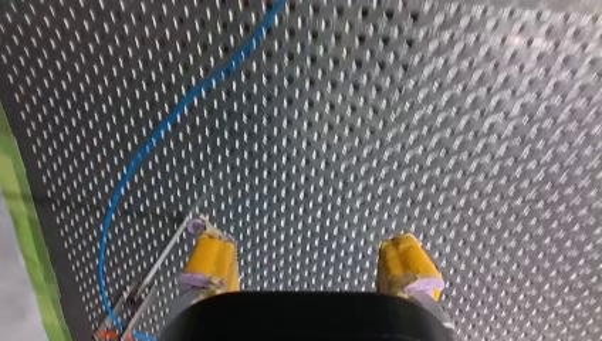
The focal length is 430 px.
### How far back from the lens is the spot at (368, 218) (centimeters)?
Approximately 45.4 centimeters

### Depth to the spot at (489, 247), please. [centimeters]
Approximately 44.6 centimeters

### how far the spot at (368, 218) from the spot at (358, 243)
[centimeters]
Approximately 3.7 centimeters

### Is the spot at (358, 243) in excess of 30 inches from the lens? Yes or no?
No

